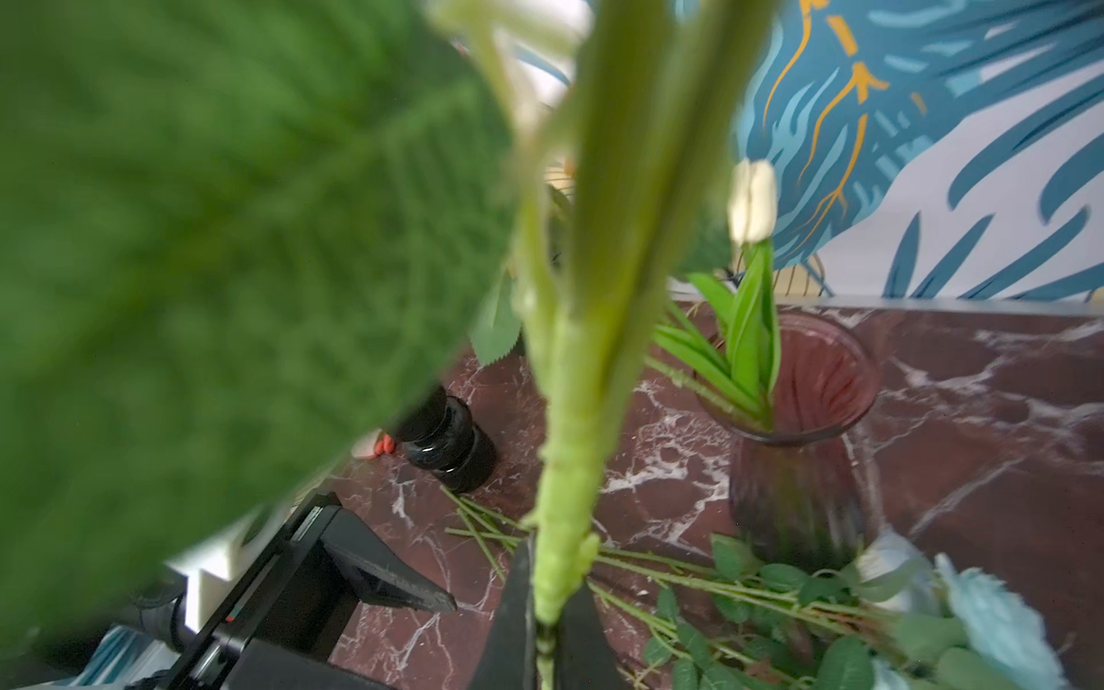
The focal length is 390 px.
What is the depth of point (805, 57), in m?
0.390
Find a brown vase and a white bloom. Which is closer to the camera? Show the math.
Brown vase: pixel (795, 497), depth ≈ 30.7 cm
White bloom: pixel (753, 202), depth ≈ 22.8 cm
Comparison: 22.8 < 30.7
Closer to the camera: white bloom
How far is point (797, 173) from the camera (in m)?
0.463
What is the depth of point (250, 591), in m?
0.192
